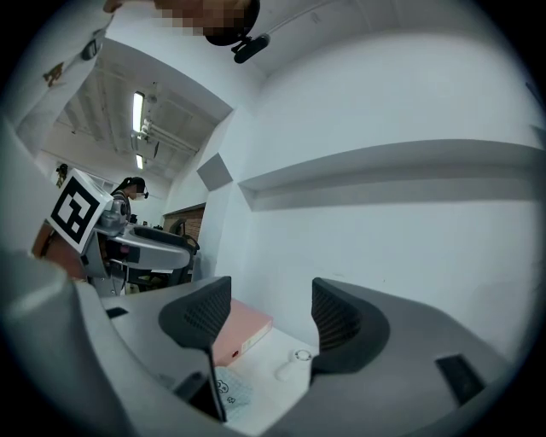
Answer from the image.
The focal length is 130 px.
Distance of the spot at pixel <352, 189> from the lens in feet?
1.7 feet
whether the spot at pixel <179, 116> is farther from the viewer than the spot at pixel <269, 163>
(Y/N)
Y
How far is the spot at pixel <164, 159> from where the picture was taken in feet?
10.4 feet
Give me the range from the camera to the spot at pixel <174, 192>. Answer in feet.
9.9 feet
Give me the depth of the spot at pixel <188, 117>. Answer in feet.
6.2 feet
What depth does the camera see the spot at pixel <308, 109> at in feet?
1.9 feet
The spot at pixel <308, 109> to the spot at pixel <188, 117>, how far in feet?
8.7 feet
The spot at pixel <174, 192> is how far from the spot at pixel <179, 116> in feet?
6.5 feet
